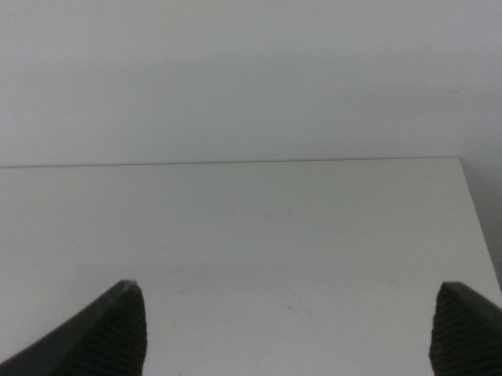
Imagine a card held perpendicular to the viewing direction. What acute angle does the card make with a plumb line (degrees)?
50
